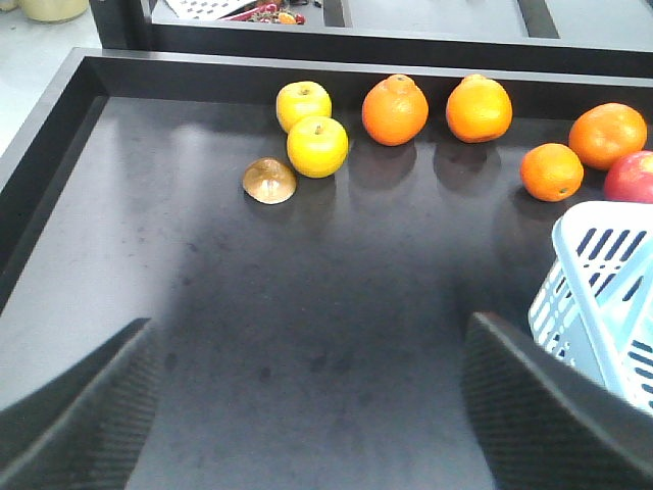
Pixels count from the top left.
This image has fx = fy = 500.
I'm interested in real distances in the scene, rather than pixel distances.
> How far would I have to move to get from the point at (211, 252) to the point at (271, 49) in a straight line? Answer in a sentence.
It's about 40.2 cm.
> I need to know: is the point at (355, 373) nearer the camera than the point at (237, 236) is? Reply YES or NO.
YES
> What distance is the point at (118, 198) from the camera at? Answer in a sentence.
That's 63.4 cm.
